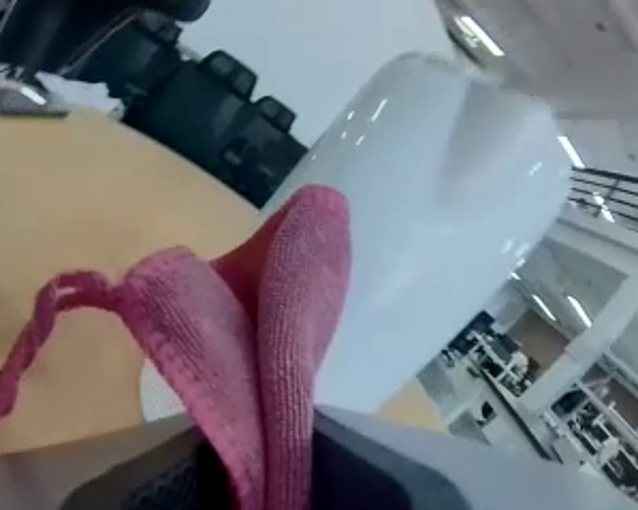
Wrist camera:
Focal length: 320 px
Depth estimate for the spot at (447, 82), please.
I'd estimate 129 mm.
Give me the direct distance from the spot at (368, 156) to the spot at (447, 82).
My estimate is 49 mm.
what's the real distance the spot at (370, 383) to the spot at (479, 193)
About 100 mm.
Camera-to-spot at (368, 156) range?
135 mm.
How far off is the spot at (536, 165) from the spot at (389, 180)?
The distance is about 65 mm.
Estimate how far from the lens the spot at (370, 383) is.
It's 155 mm away.
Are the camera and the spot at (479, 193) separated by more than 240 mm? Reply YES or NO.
NO
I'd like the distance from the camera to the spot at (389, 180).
Roughly 132 mm from the viewpoint.
